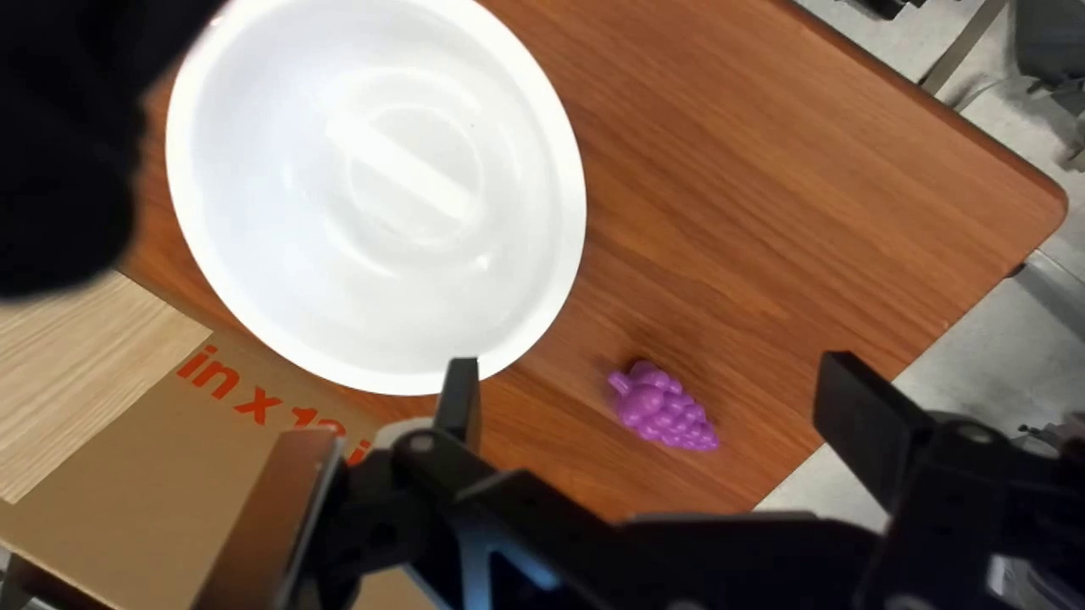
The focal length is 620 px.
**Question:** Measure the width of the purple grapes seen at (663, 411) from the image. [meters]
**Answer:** My estimate is 0.039 m.

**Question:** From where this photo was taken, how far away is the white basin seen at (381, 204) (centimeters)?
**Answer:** The camera is 36.9 cm from the white basin seen at (381, 204).

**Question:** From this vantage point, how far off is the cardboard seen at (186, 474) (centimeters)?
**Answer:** Estimated at 36.6 cm.

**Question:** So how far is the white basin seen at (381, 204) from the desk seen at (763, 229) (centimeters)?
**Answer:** About 21.9 cm.

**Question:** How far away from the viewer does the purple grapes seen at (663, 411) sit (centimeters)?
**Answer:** Estimated at 36.5 cm.

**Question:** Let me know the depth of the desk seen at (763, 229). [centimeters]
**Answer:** Maybe 33.9 cm.

